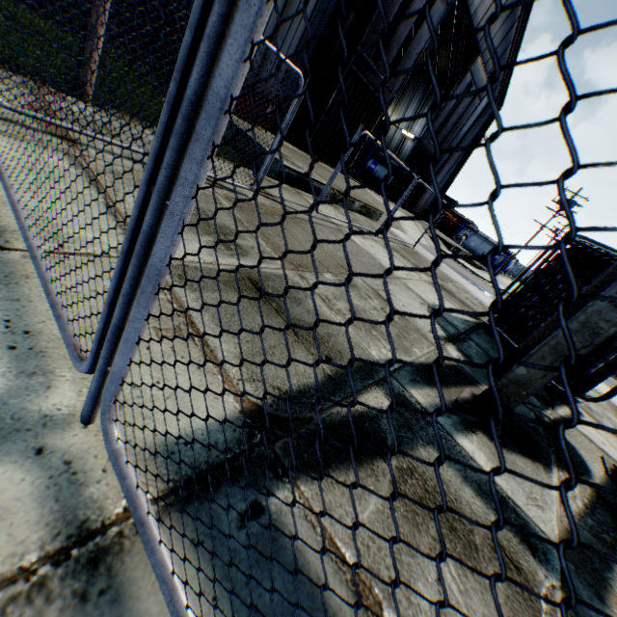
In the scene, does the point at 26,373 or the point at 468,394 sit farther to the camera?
the point at 468,394

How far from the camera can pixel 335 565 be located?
1.56 metres

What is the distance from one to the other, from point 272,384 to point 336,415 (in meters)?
0.58

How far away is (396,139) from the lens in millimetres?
33719

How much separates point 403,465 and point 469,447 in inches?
45.4

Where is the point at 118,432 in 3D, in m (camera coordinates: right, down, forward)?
(-0.79, 0.52, 1.29)

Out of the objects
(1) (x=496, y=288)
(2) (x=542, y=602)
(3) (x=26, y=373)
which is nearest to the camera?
(1) (x=496, y=288)

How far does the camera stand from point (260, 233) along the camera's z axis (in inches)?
187

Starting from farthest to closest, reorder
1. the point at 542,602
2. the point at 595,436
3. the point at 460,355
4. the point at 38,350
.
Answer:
the point at 595,436, the point at 460,355, the point at 542,602, the point at 38,350

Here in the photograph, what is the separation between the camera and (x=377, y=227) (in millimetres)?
12734

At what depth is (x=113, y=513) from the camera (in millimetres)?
1263

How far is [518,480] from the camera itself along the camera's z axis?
123 inches

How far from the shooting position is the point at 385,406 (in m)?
2.90

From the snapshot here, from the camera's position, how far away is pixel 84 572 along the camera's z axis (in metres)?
1.10

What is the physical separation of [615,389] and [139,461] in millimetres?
8303

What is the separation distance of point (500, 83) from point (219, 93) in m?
33.4

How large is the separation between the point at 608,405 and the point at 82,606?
12.7 metres

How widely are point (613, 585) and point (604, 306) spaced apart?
96.1 inches

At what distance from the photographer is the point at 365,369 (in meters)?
3.24

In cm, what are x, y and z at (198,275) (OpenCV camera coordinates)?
(-105, -32, 295)

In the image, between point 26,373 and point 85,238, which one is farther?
point 85,238

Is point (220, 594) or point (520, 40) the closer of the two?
point (220, 594)

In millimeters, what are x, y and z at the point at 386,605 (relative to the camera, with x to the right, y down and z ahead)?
(388, 1487, 1542)
